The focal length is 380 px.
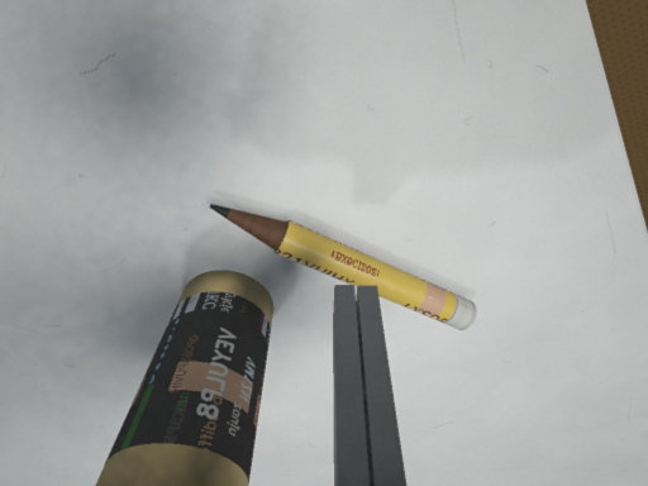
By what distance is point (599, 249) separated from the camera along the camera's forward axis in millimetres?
171

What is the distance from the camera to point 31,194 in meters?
0.15

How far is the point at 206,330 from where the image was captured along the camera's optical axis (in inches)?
5.70

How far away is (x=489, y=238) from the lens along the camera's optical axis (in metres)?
0.17

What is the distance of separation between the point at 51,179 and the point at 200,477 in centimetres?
12.4

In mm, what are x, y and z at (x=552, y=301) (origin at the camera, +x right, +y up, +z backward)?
(113, -29, -189)

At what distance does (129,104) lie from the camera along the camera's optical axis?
0.13 m

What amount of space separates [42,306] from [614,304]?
28.4 centimetres

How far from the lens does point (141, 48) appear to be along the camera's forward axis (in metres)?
0.12

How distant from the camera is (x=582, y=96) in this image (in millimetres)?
134

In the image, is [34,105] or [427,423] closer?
[34,105]

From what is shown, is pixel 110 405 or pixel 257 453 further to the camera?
pixel 257 453

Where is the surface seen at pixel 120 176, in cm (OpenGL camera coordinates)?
(-8.0, 2.6, -15.0)

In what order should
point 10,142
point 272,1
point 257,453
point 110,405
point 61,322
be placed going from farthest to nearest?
point 257,453 > point 110,405 > point 61,322 > point 10,142 > point 272,1

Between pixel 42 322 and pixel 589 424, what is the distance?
33.3cm

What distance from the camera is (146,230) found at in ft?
0.54

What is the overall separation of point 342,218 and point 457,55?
2.85 inches

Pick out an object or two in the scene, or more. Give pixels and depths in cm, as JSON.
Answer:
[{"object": "marker", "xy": [355, 267], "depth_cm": 15.8}, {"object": "bottle", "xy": [199, 390], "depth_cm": 12.4}]
